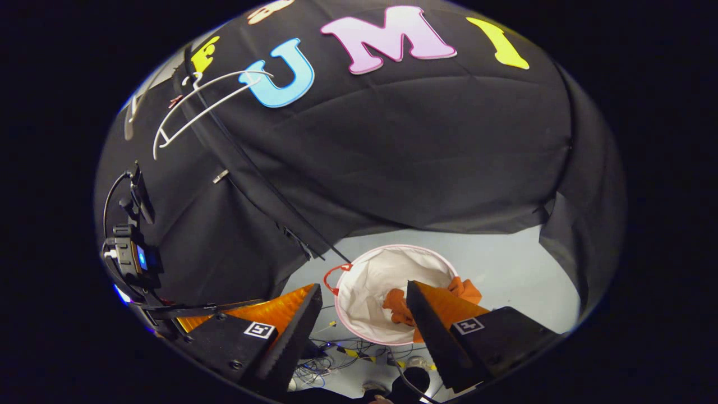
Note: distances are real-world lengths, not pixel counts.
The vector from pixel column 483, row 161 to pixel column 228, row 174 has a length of 1.194 m.
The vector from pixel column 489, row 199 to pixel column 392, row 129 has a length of 0.515 m.
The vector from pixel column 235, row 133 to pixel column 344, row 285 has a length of 0.862 m.
